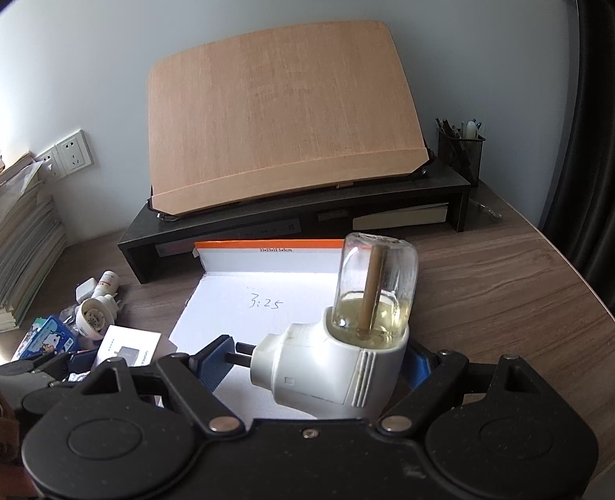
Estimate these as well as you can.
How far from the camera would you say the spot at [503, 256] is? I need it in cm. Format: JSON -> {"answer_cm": 33}
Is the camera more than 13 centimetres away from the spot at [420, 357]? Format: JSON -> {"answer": false}
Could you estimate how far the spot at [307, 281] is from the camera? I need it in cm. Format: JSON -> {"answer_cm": 34}
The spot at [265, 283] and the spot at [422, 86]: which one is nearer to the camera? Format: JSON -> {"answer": "spot at [265, 283]"}
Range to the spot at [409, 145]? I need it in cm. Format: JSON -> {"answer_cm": 37}
